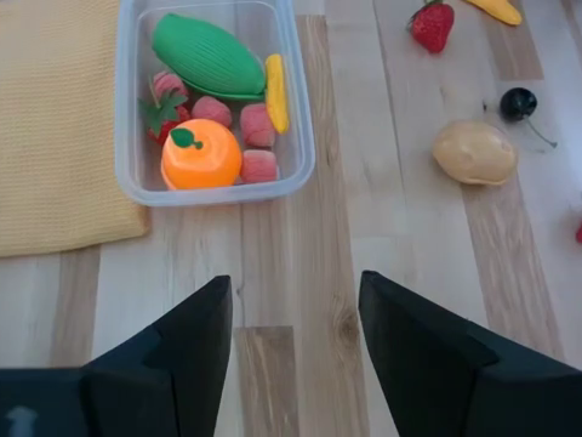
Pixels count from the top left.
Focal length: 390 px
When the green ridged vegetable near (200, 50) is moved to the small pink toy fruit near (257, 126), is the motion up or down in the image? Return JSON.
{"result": "down"}
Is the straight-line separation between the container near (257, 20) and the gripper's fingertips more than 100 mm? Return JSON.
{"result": true}
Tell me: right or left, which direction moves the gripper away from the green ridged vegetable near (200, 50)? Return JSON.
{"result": "right"}
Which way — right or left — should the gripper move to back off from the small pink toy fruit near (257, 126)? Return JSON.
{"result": "right"}
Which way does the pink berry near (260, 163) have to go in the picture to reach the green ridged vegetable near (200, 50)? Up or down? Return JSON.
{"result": "up"}
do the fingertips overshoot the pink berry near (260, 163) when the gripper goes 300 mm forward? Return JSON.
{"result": true}
